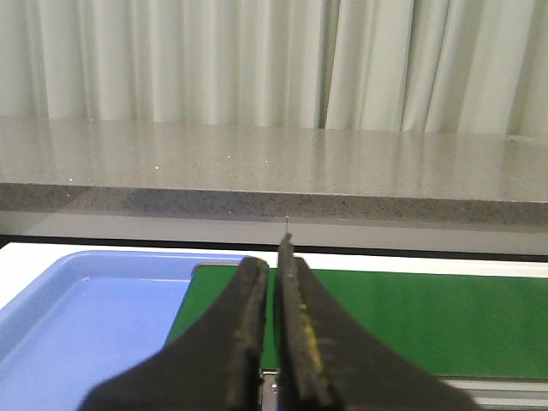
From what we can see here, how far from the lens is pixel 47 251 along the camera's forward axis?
0.598 m

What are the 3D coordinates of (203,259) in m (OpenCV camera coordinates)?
(-0.091, 0.094, 0.536)

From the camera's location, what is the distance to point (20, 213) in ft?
2.032

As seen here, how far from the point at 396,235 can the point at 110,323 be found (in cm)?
40.2

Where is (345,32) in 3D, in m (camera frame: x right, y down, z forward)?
(0.183, -0.399, 1.091)

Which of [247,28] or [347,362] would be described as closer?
[347,362]

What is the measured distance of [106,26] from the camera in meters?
1.103

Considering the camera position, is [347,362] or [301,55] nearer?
[347,362]

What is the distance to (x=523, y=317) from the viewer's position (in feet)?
1.221

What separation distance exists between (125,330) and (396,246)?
39.3cm

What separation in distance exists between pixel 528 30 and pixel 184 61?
2.930ft

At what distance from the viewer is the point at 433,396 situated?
0.057m

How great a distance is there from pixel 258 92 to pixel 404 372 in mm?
1120

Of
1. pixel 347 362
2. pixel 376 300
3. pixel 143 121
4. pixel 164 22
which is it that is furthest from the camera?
pixel 143 121

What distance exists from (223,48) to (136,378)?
1.125 m

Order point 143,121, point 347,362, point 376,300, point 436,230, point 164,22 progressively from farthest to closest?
point 143,121 → point 164,22 → point 436,230 → point 376,300 → point 347,362

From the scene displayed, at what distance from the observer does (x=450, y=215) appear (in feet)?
2.003

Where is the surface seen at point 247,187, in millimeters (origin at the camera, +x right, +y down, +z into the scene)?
(-40, 1, 625)

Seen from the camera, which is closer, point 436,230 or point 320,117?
point 436,230

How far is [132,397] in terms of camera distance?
0.054m

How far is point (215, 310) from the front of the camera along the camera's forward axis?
83 mm

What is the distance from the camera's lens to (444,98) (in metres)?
1.141

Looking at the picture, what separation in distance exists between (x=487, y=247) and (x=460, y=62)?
67.1 cm
